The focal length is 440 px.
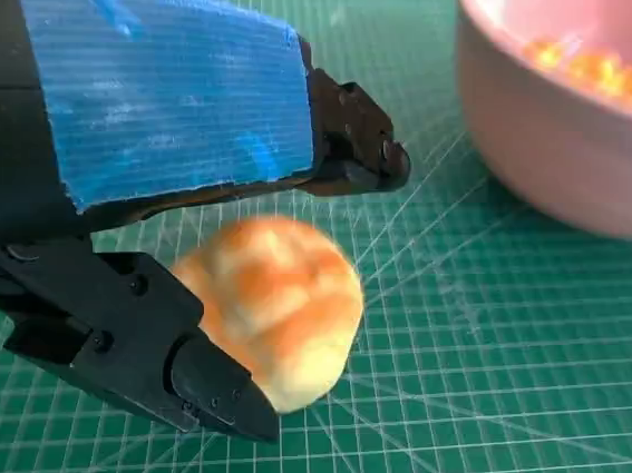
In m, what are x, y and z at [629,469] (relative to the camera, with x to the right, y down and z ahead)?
(0.115, 0.086, 0.159)

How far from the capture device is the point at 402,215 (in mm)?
230

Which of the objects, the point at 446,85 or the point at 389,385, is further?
the point at 446,85

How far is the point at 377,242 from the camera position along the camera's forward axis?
219mm

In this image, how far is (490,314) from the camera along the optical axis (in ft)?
0.644

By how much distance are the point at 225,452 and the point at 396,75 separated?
0.866ft

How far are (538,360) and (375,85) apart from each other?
0.670 ft

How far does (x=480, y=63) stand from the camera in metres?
0.175

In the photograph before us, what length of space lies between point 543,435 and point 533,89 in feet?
0.423

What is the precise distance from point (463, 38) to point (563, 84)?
0.057 meters

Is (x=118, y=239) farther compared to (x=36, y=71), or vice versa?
(x=118, y=239)

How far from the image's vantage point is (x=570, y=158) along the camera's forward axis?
16.3 centimetres

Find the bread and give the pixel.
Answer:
(276, 305)

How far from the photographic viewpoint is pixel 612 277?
21.2cm

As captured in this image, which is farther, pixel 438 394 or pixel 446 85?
pixel 446 85

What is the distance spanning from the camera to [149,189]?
6.1 cm

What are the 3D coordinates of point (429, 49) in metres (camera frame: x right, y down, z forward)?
(0.087, -0.144, 0.336)

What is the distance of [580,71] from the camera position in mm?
211
